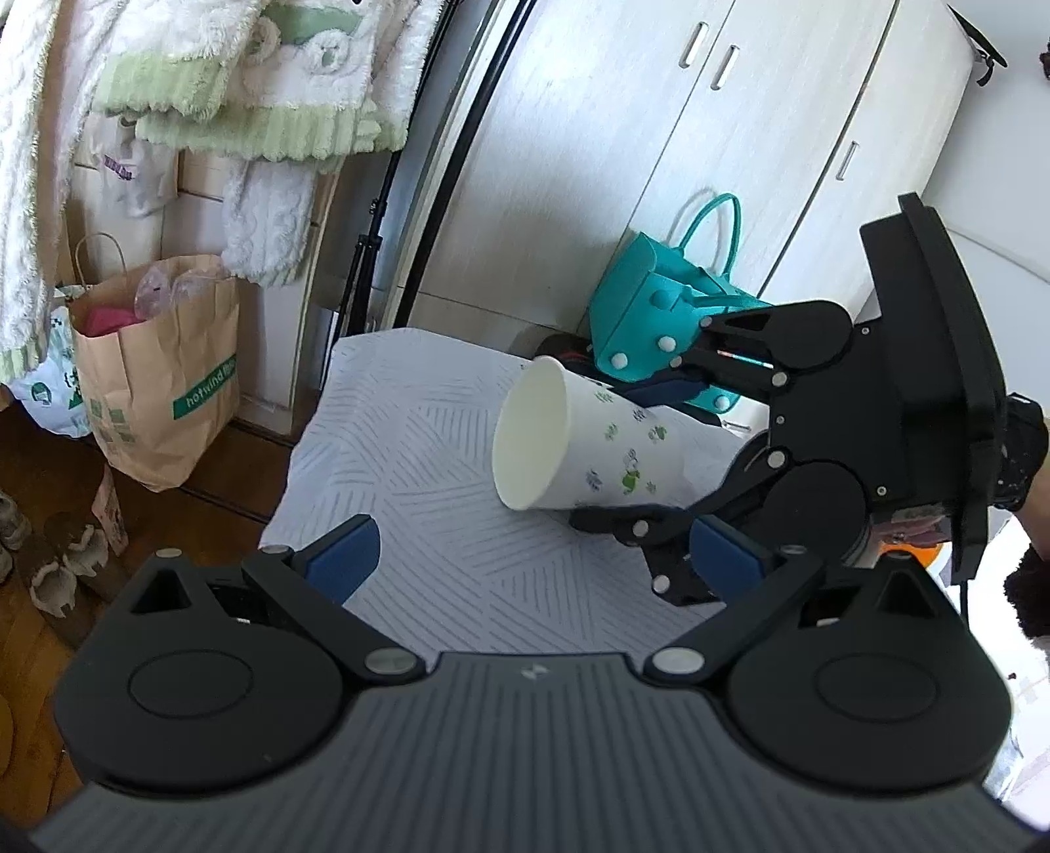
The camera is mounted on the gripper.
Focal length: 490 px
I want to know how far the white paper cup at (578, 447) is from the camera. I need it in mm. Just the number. 201
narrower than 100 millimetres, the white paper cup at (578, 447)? Yes
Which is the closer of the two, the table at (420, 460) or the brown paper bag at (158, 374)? table
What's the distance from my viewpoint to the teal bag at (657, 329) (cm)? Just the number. 71.4
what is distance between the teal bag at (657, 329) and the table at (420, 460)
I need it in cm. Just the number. 56.3
